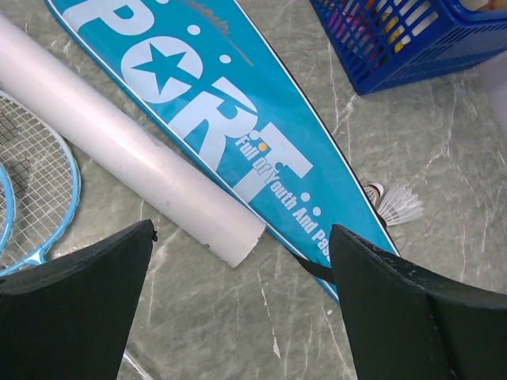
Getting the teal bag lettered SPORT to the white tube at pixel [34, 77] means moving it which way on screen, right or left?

left

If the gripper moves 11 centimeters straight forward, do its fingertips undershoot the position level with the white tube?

yes

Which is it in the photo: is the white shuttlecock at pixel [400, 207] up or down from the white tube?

down

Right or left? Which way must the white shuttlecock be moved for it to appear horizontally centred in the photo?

left

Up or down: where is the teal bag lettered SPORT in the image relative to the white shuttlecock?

up

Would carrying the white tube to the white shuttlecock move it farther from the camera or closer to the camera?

farther

